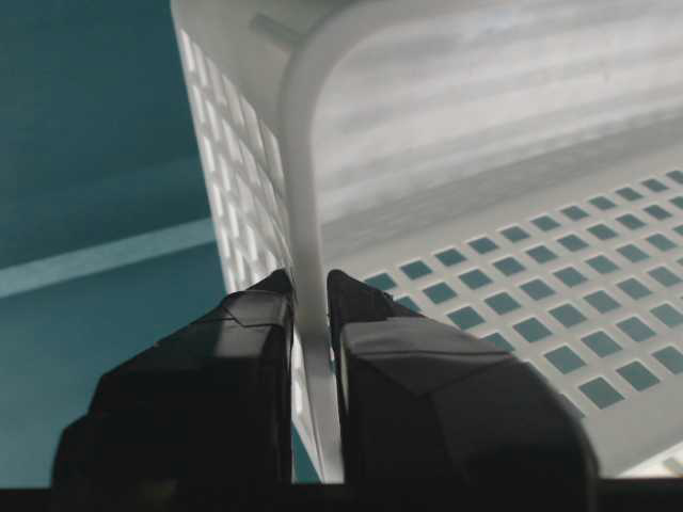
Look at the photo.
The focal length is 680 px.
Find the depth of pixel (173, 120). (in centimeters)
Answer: 30.0cm
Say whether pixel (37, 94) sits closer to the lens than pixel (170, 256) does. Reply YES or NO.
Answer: YES
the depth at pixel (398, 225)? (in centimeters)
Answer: 26.8cm
